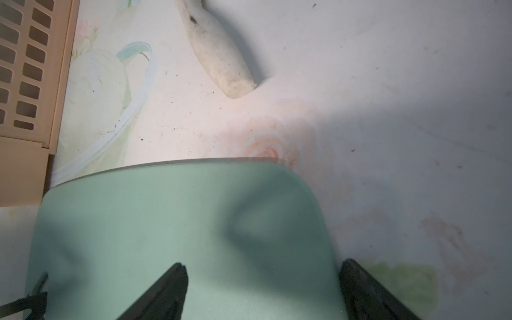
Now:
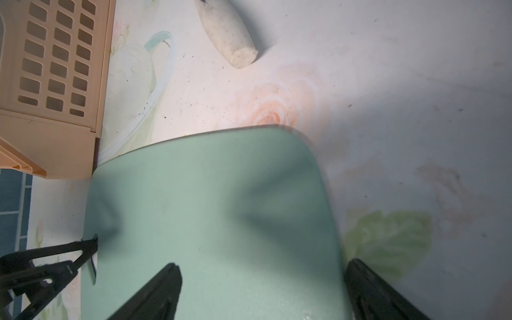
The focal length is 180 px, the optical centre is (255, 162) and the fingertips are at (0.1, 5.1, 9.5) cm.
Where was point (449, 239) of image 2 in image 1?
[454, 294]
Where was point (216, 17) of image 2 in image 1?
[210, 42]
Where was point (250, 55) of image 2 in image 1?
[247, 87]
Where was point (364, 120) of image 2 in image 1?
[367, 167]
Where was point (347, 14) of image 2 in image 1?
[348, 56]
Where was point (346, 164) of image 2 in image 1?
[349, 211]
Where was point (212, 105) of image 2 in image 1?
[200, 132]
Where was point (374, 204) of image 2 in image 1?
[379, 255]
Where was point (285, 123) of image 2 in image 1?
[284, 161]
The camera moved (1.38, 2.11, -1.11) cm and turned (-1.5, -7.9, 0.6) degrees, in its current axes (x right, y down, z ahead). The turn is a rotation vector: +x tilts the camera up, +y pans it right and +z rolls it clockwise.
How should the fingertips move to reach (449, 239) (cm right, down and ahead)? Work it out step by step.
Same point in image 1: (454, 294)
Lens distortion: small
Without the rotation = (454, 294) rotated by (1.5, 7.9, -0.6) degrees = (516, 308)
Disparity in y = 308 − 239 = 69 px
Pixels from centre = 308 − 162 = 146 px
Depth = (focal length × move down − pixels from centre × move ahead) / disparity = (180 × 2.11 − 146 × (-1.11)) / 69 = (379.8 − (-162.06)) / 69 = 541.86 / 69 = 7.9 cm
Right of the camera ≈ 8.5 cm
Down from the camera ≈ 3.1 cm
From the fingertips = (right, down, depth) − fingertips = (8.5, 3.1, 7.9) − (0.1, 5.1, 9.5) = (8.4, -2.0, -1.6) cm
If I closed now, would that point be between the fingertips? no
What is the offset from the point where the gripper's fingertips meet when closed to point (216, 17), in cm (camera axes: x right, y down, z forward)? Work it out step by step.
Same point in image 1: (210, 42)
Lens distortion: small, but non-square pixels can throw off triangulation
Depth ≈ 12.8 cm
Right of the camera ≈ -2.7 cm
Down from the camera ≈ -9.7 cm
From the fingertips = (right, down, depth) − fingertips = (-2.7, -9.7, 12.8) − (0.1, 5.1, 9.5) = (-2.8, -14.8, 3.3) cm
If I closed now, would that point be between the fingertips? no
